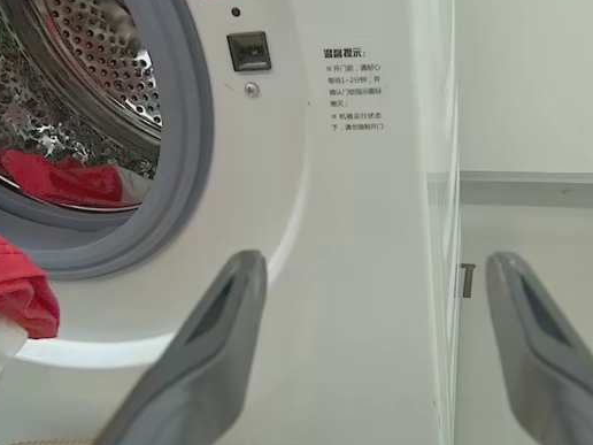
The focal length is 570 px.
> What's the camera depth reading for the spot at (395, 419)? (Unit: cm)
41.6
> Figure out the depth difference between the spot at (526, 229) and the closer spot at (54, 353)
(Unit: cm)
40.5
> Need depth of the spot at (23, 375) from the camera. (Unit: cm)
49.1
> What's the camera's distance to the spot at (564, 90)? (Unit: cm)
78.4
